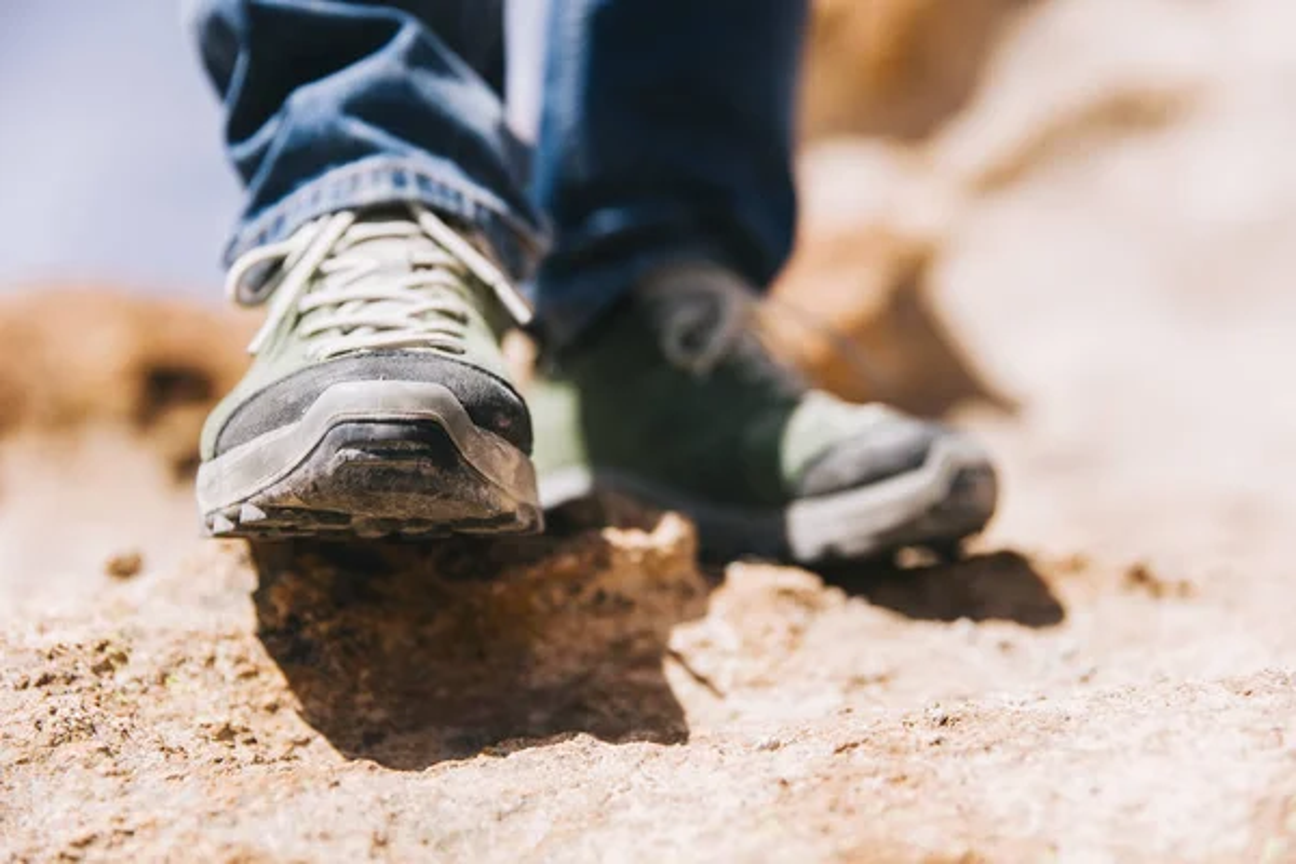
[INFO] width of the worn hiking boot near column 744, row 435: 12 centimetres.
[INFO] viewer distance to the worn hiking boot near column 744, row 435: 82 centimetres.
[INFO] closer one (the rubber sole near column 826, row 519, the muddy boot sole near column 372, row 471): The muddy boot sole.
